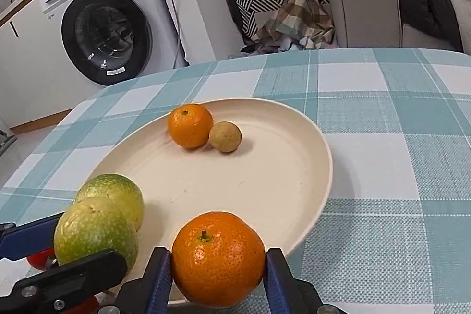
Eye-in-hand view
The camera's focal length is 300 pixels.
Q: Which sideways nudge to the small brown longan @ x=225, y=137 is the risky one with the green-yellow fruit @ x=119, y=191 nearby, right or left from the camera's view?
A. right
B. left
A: B
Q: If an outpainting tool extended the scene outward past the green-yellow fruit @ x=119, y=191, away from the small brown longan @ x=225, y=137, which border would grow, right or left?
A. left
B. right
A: A
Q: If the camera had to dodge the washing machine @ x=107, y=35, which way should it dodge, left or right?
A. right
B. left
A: A
